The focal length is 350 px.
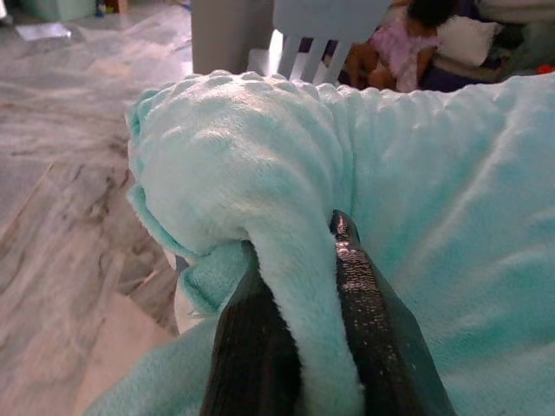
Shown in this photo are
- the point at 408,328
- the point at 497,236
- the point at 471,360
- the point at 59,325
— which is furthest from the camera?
the point at 59,325

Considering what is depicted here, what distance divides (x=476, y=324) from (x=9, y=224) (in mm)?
1138

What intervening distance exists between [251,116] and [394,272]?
61 mm

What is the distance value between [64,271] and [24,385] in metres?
0.259

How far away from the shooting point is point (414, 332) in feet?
0.204

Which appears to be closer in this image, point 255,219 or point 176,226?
point 255,219

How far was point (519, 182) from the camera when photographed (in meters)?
0.116

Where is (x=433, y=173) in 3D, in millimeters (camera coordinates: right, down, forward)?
(53, -13, 122)

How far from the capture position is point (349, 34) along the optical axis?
3.554ft

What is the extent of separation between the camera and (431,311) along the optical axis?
9.3 cm

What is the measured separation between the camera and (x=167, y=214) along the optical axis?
0.316ft

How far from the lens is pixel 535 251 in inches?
3.94

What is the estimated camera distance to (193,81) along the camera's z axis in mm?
133

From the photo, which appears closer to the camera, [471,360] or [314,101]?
[471,360]

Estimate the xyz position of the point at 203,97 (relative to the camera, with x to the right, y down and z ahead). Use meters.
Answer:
(-0.025, -0.036, 0.111)

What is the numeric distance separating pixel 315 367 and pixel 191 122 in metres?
0.074

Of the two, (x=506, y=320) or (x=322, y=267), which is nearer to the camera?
(x=322, y=267)

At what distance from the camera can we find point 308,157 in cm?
9.0

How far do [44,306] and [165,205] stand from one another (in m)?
0.909

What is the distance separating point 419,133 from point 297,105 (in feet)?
0.170

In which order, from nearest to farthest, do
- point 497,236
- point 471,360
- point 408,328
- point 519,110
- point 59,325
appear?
1. point 408,328
2. point 471,360
3. point 497,236
4. point 519,110
5. point 59,325

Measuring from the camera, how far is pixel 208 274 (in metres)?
0.091

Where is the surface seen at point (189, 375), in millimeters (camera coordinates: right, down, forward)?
(-19, 33, 71)
